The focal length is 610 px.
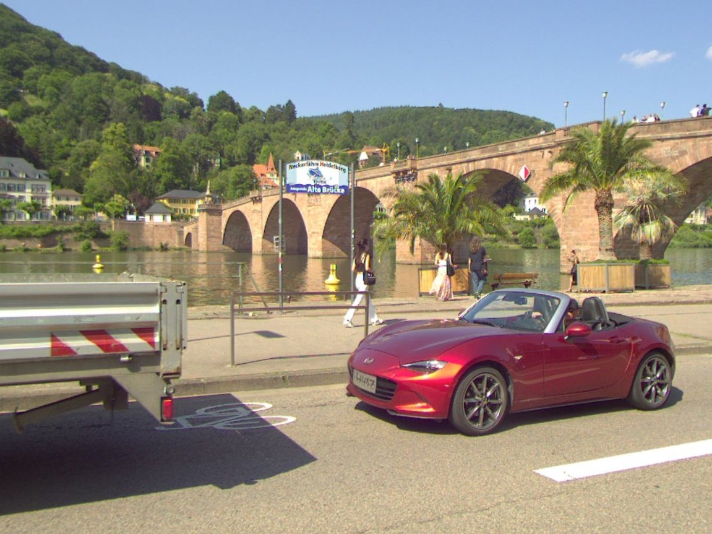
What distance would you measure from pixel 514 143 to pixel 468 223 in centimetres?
4438

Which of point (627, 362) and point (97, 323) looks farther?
point (627, 362)

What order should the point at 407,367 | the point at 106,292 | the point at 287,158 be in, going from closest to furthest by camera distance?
the point at 407,367
the point at 106,292
the point at 287,158

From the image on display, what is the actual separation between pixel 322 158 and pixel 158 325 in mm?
10264

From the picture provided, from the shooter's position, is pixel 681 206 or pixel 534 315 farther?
pixel 681 206

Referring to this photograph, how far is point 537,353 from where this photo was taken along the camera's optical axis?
5.72 meters

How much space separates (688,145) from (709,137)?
5.32 feet

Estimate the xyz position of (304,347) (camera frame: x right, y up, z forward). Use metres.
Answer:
(-0.76, -1.14, 8.98)

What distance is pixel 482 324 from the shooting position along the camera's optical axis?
610 centimetres

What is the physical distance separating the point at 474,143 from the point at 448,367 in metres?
63.5

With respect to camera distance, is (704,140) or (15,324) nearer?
(15,324)

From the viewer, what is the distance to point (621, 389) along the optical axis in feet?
20.8

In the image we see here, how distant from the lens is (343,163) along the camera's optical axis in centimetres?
1366

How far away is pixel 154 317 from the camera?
3.64 metres

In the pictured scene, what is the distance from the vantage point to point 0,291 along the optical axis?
5.39 m

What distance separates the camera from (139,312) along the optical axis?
3541 millimetres

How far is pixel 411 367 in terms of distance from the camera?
17.6 ft

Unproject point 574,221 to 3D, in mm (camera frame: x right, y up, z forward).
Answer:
(19171, 3801, 54132)

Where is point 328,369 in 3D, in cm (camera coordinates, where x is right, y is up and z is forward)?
(-35, -124, 762)

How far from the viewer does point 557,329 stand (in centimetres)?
596

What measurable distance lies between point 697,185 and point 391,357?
54515 millimetres

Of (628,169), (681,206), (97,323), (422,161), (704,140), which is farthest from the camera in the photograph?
(422,161)

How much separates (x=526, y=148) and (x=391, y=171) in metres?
22.6
